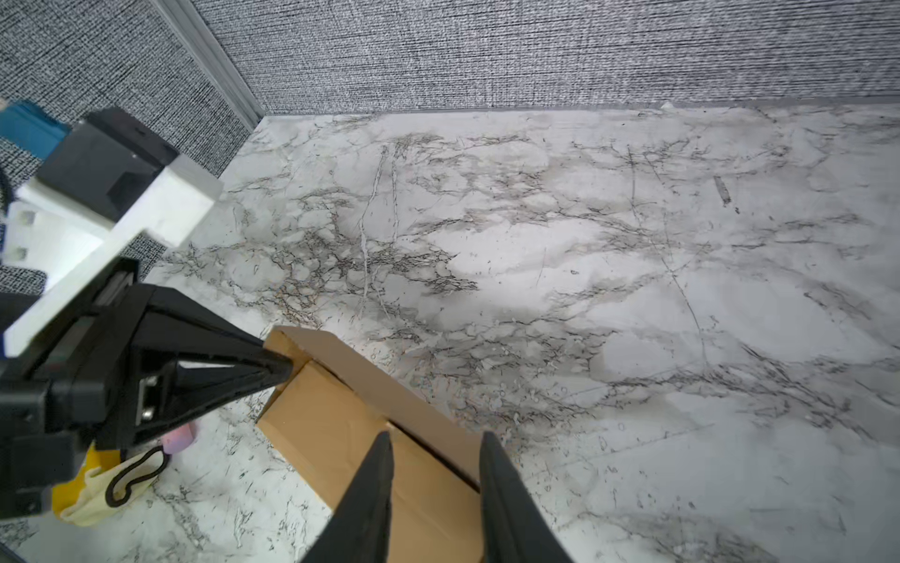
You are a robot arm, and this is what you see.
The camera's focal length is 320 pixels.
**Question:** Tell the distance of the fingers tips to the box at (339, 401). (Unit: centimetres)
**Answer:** 11.7 cm from the fingertips.

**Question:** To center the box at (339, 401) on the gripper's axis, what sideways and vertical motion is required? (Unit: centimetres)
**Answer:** Move 5.8 cm left and 6.7 cm down.

